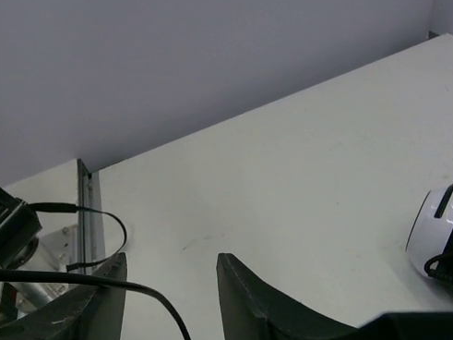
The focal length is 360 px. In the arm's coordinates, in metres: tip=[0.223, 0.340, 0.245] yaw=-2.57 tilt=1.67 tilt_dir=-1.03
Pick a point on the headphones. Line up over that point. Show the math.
Headphones: at (435, 248)
Where the gripper would land: below the picture
Gap right in the picture ≈ 0.183 m
Gap up in the picture ≈ 0.109 m
Picture right, in the arm's axes = (cos(yaw), sin(yaw)) = (cos(-2.57), sin(-2.57)) = (-0.841, -0.541)
Picture up, in the arm's axes = (-sin(yaw), cos(yaw)) = (0.541, -0.841)
Move = gap right × picture right + gap up × picture up = 0.183 × (-0.841, -0.541) + 0.109 × (0.541, -0.841) = (-0.095, -0.191) m
New position = tip + move = (0.223, 0.340) + (-0.095, -0.191) = (0.128, 0.149) m
Distance to move = √((-0.095)² + (-0.191)²) = 0.213 m
Already lined up (within 0.02 m)? 0.213 ≥ 0.02, so no
